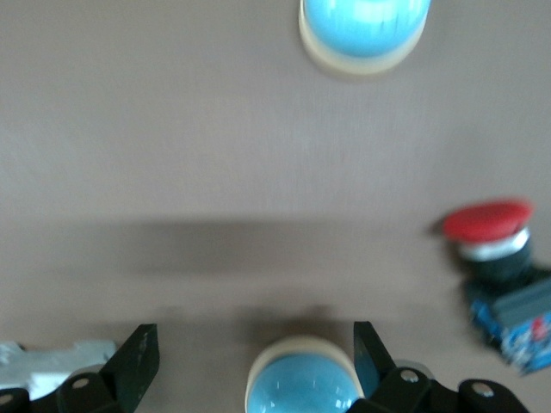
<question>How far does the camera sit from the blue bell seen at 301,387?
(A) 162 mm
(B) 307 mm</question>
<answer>(A) 162 mm</answer>
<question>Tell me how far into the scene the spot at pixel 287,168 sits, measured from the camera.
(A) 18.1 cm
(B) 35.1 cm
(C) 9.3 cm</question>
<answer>(A) 18.1 cm</answer>
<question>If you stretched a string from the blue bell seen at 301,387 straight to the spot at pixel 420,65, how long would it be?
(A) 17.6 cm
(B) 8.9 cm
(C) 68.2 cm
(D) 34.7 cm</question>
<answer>(A) 17.6 cm</answer>
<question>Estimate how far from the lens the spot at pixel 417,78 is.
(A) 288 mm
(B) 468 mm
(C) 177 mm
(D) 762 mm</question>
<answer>(C) 177 mm</answer>
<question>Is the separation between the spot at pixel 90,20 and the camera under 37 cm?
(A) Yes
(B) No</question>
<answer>(A) Yes</answer>
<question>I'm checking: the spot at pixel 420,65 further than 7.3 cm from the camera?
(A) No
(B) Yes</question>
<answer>(B) Yes</answer>
